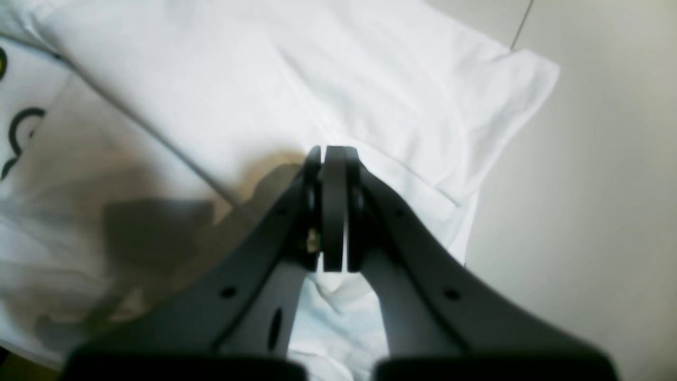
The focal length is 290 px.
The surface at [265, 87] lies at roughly 15.1 cm from the camera.
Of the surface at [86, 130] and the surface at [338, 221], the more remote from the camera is the surface at [86, 130].
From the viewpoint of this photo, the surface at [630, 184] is 25.7 cm away.
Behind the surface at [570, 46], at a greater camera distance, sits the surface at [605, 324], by 6.1 cm.
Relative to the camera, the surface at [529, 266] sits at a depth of 23.0 cm.
